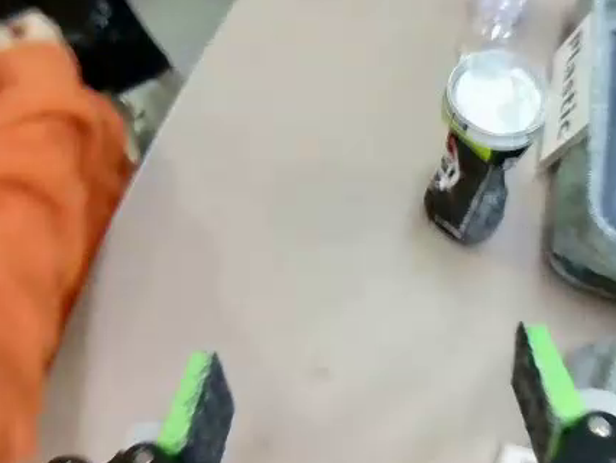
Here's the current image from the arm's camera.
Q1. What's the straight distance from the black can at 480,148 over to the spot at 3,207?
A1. About 265 mm.

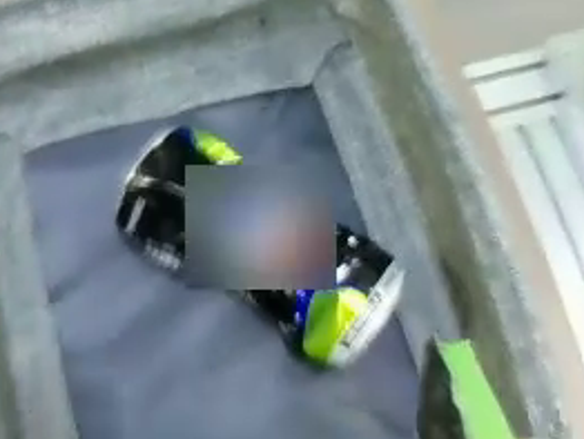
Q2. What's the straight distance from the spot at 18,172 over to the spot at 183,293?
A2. About 106 mm.

